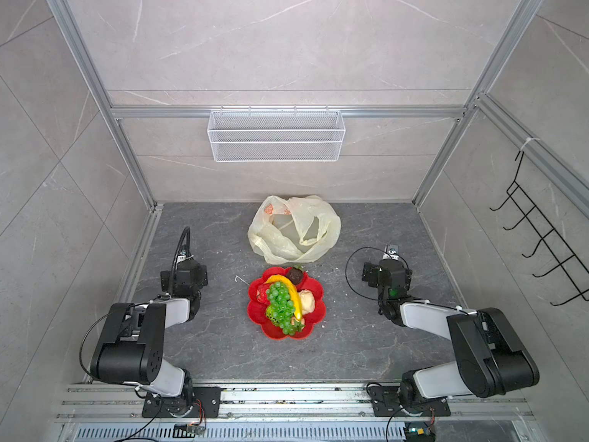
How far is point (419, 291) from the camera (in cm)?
96.8
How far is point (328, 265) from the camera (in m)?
1.025
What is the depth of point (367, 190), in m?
1.211
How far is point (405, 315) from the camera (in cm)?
65.4
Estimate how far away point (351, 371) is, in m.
0.804
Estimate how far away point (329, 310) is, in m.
0.921
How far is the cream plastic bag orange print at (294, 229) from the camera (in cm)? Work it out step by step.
Endpoints: (247, 228), (341, 230)
Physical size ≈ 33.4 cm
Size in pixels = √((341 - 247)² + (230 - 228)²) = 94 px
Focal length ≈ 280 px
Depth = focal length × physical size / size in pixels = 280 × 33.4 / 94 = 99.5 cm
